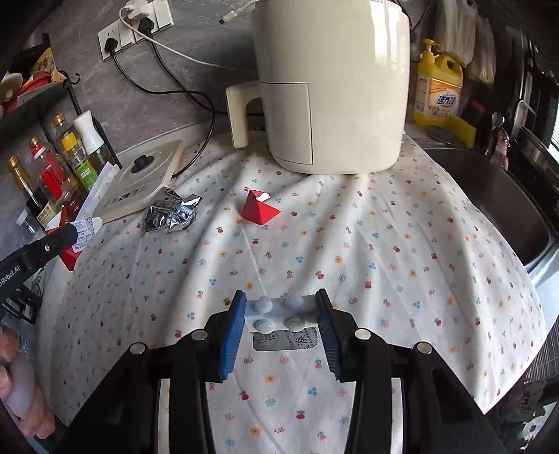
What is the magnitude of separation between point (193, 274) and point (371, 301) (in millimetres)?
170

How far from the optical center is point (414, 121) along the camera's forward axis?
40.9cm

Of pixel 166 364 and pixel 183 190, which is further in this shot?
pixel 183 190

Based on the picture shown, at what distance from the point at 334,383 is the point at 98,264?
1.115 ft

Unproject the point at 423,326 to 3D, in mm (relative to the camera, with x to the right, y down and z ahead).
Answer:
(126, 76, 144)

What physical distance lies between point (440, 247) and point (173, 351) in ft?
0.818

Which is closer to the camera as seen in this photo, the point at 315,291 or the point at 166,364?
the point at 166,364

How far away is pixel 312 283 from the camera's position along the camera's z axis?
0.619 feet

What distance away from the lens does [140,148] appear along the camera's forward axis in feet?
1.350

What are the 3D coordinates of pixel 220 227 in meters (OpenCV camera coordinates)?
(-0.068, -0.013, 0.241)

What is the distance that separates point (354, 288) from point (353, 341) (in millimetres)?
118

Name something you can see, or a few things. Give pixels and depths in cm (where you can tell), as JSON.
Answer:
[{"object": "pill blister pack", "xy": [279, 314], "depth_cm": 11.3}, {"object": "cream air fryer", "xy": [332, 84], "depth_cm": 18.0}, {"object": "yellow detergent bottle", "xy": [438, 91]}, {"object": "sink", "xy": [489, 196]}]

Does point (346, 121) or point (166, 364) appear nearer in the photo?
point (166, 364)

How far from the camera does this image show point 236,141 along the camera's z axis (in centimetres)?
32.4

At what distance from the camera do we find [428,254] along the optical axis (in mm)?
188

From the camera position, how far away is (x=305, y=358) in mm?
148

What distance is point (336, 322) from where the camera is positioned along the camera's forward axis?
8.1cm

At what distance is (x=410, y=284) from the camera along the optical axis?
0.172 metres
